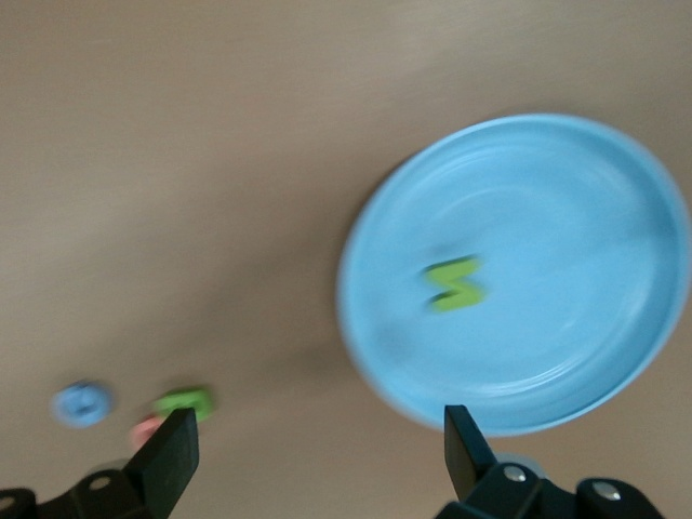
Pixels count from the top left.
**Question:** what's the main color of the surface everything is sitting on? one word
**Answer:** Brown

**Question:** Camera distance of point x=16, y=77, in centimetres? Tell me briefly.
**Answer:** Point x=16, y=77 appears at a camera distance of 23.3 cm.

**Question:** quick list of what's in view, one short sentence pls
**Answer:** A plate with a green letter-shaped piece on it, a few small colored pieces to the left, and black gripper fingers at the bottom.

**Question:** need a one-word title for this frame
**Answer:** Plate

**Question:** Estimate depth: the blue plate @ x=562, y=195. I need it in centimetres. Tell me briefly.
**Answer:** The blue plate @ x=562, y=195 appears at a camera distance of 24.4 cm.

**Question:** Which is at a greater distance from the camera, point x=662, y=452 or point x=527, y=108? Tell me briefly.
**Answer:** Of point x=662, y=452 and point x=527, y=108, the one sitting further away is point x=662, y=452.

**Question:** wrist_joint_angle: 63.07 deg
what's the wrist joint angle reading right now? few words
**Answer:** 63.07 degrees

